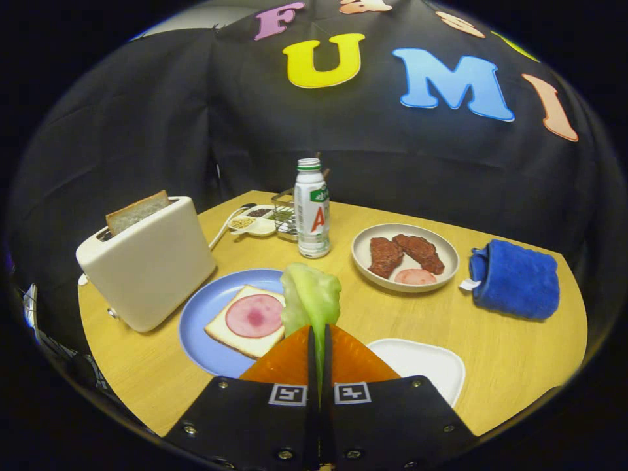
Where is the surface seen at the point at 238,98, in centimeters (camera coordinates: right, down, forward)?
(-32.7, -67.6, 66.8)

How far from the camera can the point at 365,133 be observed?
0.574 metres

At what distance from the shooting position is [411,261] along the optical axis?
0.366 meters

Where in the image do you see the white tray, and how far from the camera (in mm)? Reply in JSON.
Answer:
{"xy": [423, 363], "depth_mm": 178}

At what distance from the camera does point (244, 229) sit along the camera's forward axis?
49.5cm

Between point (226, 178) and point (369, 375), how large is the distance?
1.043m

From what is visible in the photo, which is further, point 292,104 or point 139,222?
point 292,104

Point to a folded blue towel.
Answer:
(513, 279)

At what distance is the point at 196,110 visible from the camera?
698 mm

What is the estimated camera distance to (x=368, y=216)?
0.588 metres

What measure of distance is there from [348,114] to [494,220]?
0.616 metres

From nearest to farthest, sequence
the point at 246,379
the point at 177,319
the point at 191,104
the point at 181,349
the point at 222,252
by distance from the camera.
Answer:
the point at 246,379, the point at 181,349, the point at 177,319, the point at 222,252, the point at 191,104

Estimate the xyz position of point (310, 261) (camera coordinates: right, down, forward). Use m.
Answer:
(-0.007, 0.058, 0.403)

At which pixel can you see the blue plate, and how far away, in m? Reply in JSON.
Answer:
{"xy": [201, 314], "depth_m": 0.257}

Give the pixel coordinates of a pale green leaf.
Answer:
(311, 297)

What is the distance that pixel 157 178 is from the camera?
691 millimetres

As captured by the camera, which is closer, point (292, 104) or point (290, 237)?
point (290, 237)

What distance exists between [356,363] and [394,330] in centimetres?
19.1

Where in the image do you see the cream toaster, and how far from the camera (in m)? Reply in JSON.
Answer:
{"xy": [148, 267], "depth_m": 0.219}

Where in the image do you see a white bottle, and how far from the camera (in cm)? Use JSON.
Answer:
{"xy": [312, 209], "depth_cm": 36.1}

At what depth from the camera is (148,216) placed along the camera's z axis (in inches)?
8.79

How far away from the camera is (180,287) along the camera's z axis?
0.898 feet

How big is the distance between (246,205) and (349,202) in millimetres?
359
